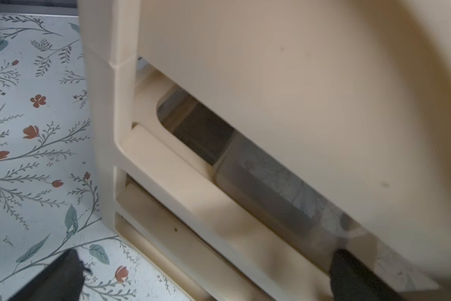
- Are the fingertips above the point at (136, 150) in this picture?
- No
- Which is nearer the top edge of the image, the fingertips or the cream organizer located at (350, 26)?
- The cream organizer located at (350, 26)
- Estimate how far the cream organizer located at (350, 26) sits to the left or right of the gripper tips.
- Right: 30 mm
